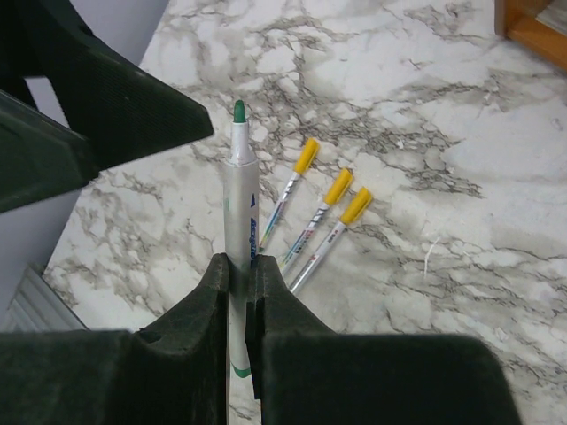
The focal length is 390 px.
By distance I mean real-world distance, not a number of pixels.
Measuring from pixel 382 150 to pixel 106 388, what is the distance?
1.292 ft

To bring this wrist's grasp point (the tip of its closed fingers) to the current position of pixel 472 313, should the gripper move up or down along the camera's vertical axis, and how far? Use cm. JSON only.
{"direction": "down", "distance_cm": 6.7}

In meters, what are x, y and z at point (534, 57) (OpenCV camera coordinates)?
(0.224, -0.138, 0.351)

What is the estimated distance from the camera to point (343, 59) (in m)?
0.443

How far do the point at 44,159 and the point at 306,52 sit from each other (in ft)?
1.397

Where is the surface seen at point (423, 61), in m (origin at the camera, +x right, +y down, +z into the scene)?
(0.143, -0.154, 0.399)

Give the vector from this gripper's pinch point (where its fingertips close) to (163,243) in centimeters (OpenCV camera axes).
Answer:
(-14.9, 2.3, 36.5)

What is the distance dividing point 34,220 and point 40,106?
0.195m

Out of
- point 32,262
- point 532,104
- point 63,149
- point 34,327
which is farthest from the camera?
point 32,262

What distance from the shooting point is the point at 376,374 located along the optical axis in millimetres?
32

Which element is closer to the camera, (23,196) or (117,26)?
(23,196)

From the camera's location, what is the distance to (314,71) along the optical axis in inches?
18.02

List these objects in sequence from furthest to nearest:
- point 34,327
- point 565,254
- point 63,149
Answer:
1. point 34,327
2. point 565,254
3. point 63,149

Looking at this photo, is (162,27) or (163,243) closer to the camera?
(163,243)

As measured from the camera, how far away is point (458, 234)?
350mm

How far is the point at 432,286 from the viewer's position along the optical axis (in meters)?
0.351

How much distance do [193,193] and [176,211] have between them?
35 mm

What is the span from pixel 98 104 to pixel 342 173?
277mm

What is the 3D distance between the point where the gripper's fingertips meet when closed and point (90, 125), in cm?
9.9

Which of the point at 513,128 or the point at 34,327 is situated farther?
the point at 34,327

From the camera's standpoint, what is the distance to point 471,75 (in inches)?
14.69

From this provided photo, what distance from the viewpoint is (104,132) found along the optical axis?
0.172 meters

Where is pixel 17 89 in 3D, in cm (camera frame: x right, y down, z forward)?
(-12.4, -5.7, 17.1)

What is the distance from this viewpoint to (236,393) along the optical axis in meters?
0.108

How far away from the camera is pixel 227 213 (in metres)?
0.133

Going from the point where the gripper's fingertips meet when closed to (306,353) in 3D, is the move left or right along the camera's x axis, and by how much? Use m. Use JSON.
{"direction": "right", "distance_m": 0.016}

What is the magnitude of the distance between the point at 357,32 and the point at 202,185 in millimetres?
263
